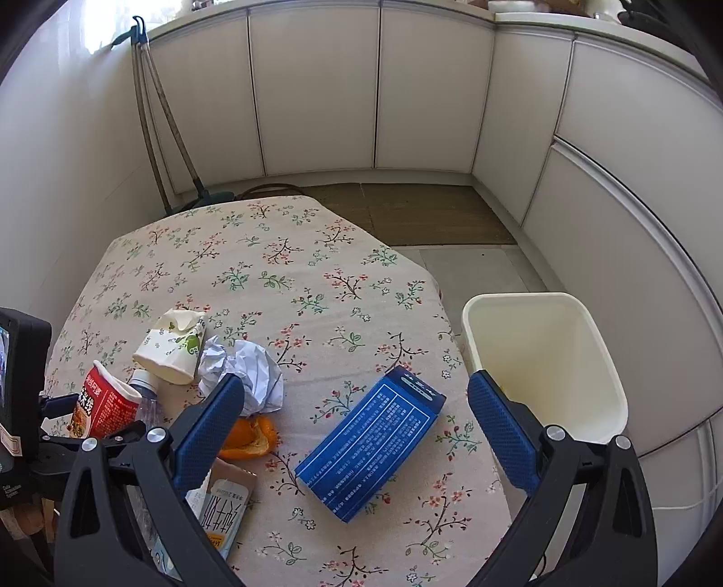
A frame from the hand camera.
I want to know how far the white bin located at (547, 361) is from the camera. Roughly is fine. I'd estimate 39 centimetres.
Find the real distance, not the image one, between pixel (324, 288) and the white bin located at (547, 361). Roughly is fine. Roughly 40 centimetres in a straight line.
Pixel (285, 508) vs pixel (324, 288), which is nearer the lens? Pixel (285, 508), by the look of it.
Which object lies further away from the lens, pixel (583, 258) or pixel (481, 93)? pixel (481, 93)
Tell me the distance from the viewpoint to pixel (235, 107). Roughly is fine. About 71 centimetres from the camera.
Please verify whether the lens is less than 57 centimetres from pixel (456, 339). Yes
Can you tell how far pixel (478, 508) is from the camera? Roughly is fine. The depth is 17 centimetres.
